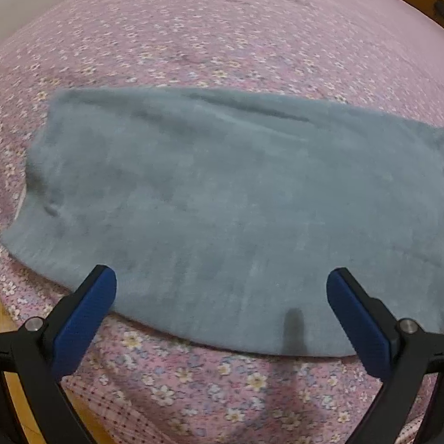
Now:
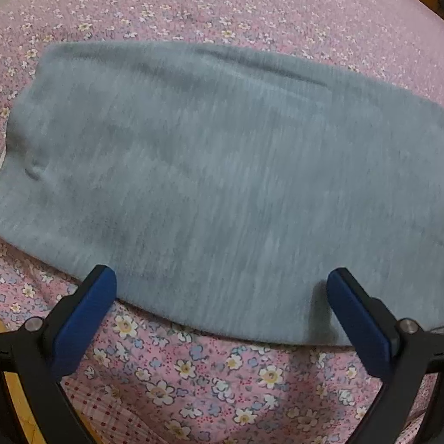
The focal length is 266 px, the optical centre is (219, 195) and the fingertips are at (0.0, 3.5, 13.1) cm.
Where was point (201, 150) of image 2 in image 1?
[195, 191]
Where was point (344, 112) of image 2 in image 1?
[326, 144]
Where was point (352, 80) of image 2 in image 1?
[335, 112]
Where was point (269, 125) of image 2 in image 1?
[255, 164]
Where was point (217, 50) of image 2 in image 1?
[209, 95]
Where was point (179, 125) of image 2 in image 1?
[176, 168]
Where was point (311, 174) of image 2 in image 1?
[293, 207]
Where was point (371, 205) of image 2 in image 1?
[351, 232]
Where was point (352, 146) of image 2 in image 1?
[333, 176]
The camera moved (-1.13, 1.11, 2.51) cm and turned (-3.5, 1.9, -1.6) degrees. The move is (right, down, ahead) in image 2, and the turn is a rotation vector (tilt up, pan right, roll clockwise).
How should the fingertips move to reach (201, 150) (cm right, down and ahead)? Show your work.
Match in image 1: (195, 191)
Lens distortion: small
Corrected for the turn = (195, 191) rotated by (3.5, -1.9, 1.6) degrees = (186, 174)
Shift in y = 174 - 150 = 24 px
Pixels from centre = 174 - 195 = -21 px
Depth = (focal length · move down - pixels from centre · move ahead) / shift = (266 · 1.11 - (-21) · 2.51) / 24 = (295.26 - (-52.71)) / 24 = 347.97 / 24 = 14.5 cm
Right of the camera = (x - centre x) · depth / focal length = (201 - 219) · 14.5 / 266 = -1.0 cm
Down from the camera = (y - centre y) · depth / focal length = (150 - 195) · 14.5 / 266 = -2.5 cm
Offset = (right, down, depth) - fingertips = (-1.0, -2.5, 14.5) - (0.0, 3.5, 13.1) = (-1.0, -6.0, 1.4) cm
Between the fingers? no
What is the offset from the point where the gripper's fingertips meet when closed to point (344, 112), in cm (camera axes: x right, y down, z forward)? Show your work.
Match in image 1: (326, 144)
Lens distortion: too large to triangulate
Depth ≈ 16.7 cm
Right of the camera ≈ 8.8 cm
Down from the camera ≈ -5.9 cm
Offset = (right, down, depth) - fingertips = (8.8, -5.9, 16.7) - (0.0, 3.5, 13.1) = (8.8, -9.4, 3.6) cm
Between the fingers? no
